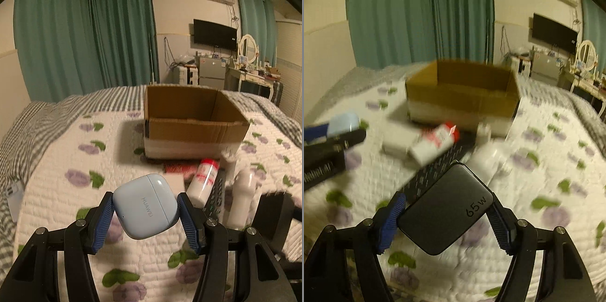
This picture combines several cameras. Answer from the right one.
Question: please estimate depth for the surface at (x=414, y=236)
A rough figure will do. Spell it out.
Answer: eight centimetres

Question: What's the camera depth reading for the surface at (x=472, y=209)? A rough figure will do. Spell it out.
Answer: nine centimetres

Question: Measure the straight-line distance from the surface at (x=449, y=264) to the surface at (x=472, y=209). A rough figure will do. Spell it out.
Answer: eleven centimetres

Question: Tell me the distance from the viewpoint to the blue case at (x=343, y=124). A rough figure will do. Spell it out.
Answer: twelve centimetres

